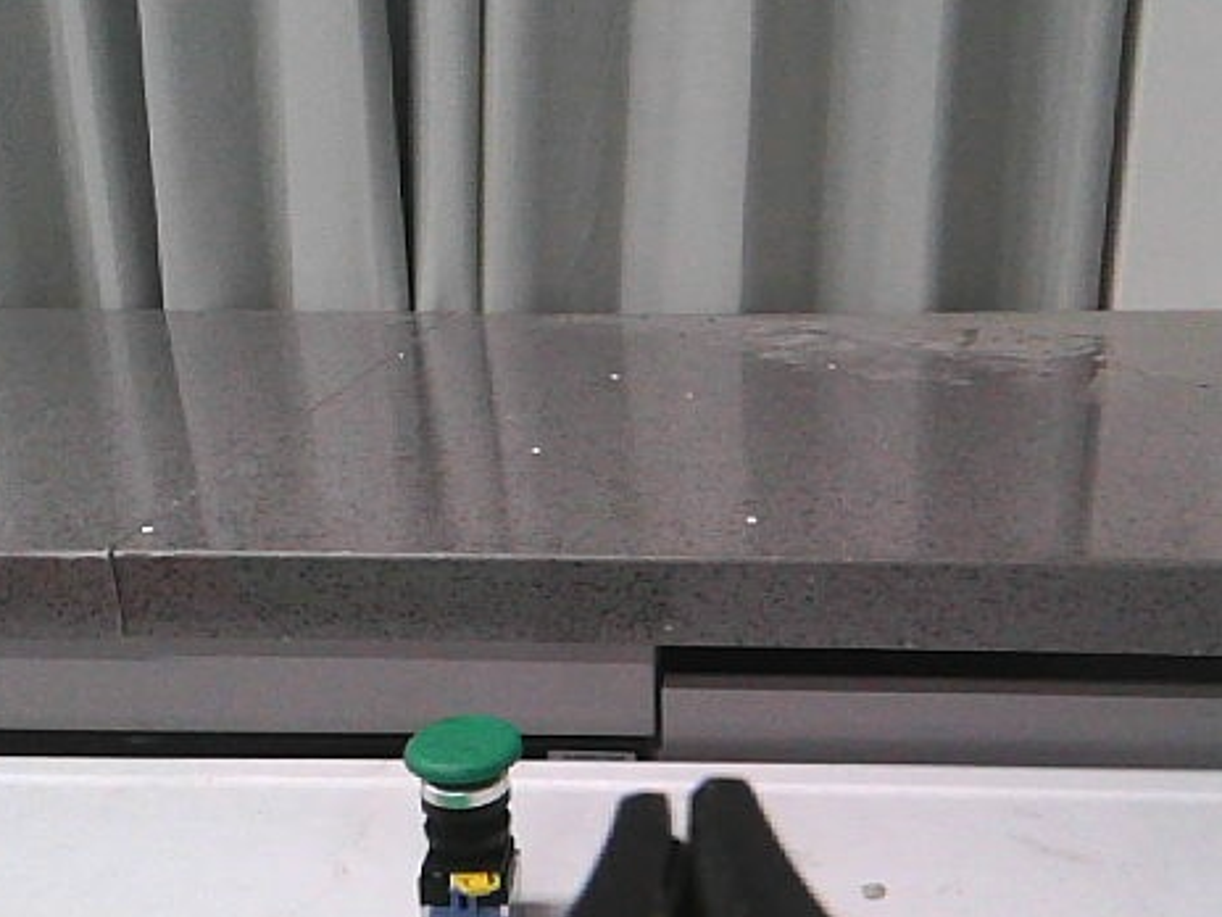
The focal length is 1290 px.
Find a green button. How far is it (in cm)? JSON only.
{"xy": [459, 752], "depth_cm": 42.6}
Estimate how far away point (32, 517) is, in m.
0.591
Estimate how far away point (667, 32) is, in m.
1.080
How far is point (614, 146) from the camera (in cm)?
112.2
